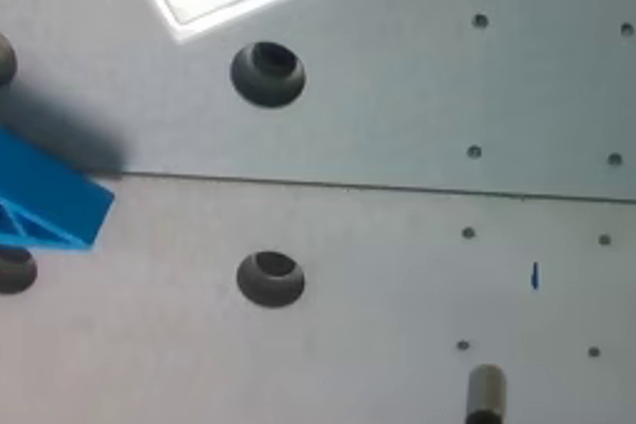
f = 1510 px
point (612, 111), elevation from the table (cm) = 0
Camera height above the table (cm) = 33
